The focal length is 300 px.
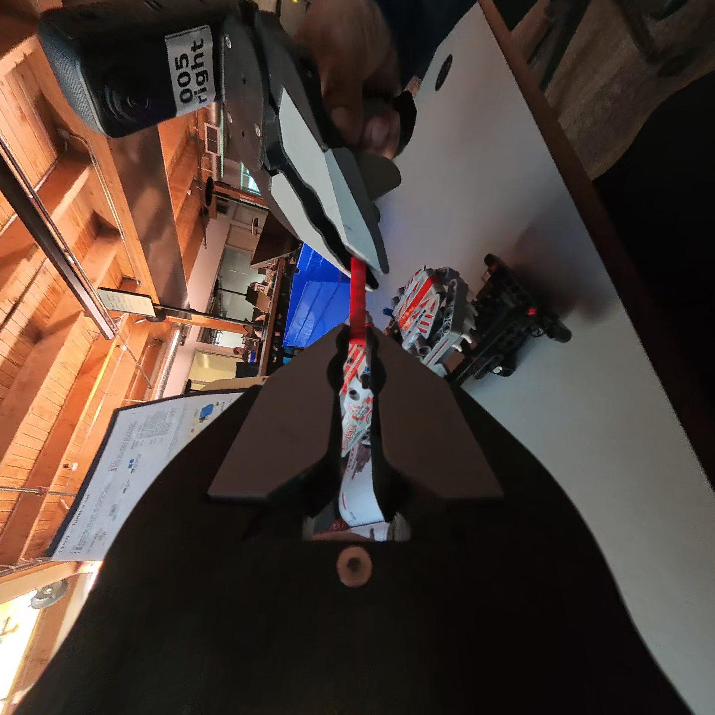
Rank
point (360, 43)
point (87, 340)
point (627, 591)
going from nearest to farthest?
point (627, 591), point (360, 43), point (87, 340)

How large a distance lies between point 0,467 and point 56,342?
60.22 inches

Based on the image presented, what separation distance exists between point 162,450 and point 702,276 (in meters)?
0.719

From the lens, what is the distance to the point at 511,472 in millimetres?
69

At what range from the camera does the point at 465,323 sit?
0.163 metres

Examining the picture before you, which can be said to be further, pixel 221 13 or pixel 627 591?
pixel 221 13

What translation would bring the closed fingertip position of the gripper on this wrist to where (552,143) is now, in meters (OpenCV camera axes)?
(0.130, -0.128, 0.048)

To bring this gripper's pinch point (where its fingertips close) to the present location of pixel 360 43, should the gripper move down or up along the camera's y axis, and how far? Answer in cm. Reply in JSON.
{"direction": "up", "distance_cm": 16.5}

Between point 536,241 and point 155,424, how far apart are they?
2.310 ft

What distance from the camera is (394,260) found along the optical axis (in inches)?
16.44

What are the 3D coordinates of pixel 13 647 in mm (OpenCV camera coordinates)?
(-4393, 3708, 3832)

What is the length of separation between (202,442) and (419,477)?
0.054 metres

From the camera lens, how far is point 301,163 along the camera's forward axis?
0.163 metres

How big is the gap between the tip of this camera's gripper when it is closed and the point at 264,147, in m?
0.130

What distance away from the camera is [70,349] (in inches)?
176.32

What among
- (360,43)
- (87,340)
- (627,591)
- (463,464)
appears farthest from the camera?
(87,340)

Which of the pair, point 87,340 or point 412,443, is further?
point 87,340

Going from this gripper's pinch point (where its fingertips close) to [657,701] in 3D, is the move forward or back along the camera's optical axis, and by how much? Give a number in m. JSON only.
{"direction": "back", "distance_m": 0.112}

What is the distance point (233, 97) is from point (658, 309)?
10.05 inches

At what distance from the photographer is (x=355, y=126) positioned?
0.177 meters

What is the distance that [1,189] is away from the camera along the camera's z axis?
253.1 cm

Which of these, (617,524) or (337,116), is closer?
(617,524)

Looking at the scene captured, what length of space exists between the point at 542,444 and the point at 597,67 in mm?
1334

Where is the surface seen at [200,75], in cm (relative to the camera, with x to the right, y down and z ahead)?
(-9.1, -16.3, 17.3)

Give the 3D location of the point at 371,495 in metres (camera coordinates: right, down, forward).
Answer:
(0.015, 0.146, 0.316)

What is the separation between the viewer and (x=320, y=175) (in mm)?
154

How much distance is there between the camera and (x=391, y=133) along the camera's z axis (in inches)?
8.02
